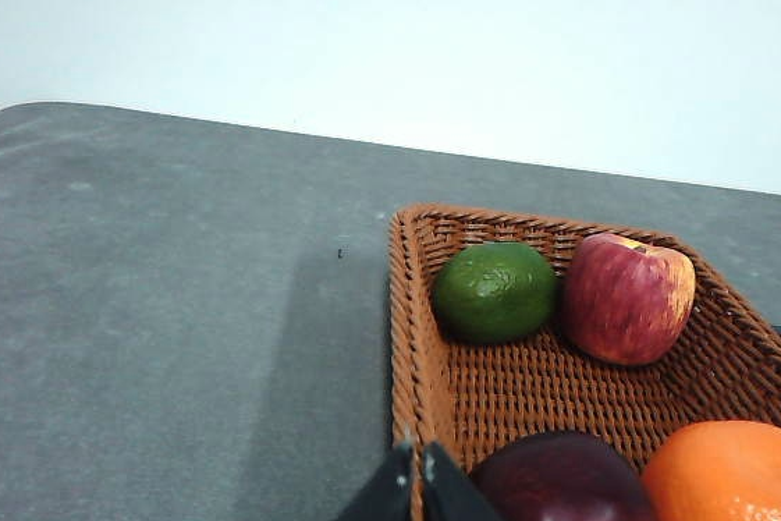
Prompt: width of the apple at (629, 290)? No need to be exact. Tell me briefly.
Response: That'd be about 68 mm.

Prompt: how far is the orange fruit at (749, 500) from the apple at (629, 290) in real life
No need to be exact. Tell me briefly.
Response: About 144 mm apart.

Prompt: Is the orange fruit at (749, 500) nearer the camera than the apple at (629, 290), or is it the reverse? Tell me briefly.
Response: The orange fruit sits closer.

